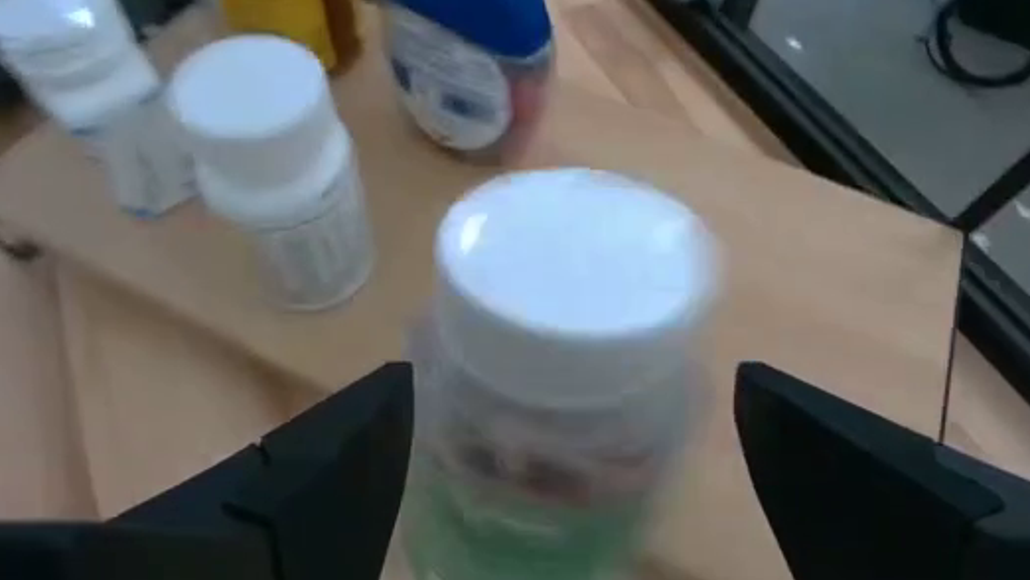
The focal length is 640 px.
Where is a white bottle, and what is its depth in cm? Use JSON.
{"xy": [261, 127], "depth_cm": 17.9}
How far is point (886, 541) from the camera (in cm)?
7.1
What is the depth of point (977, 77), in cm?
173.1
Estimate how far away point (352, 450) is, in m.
0.075
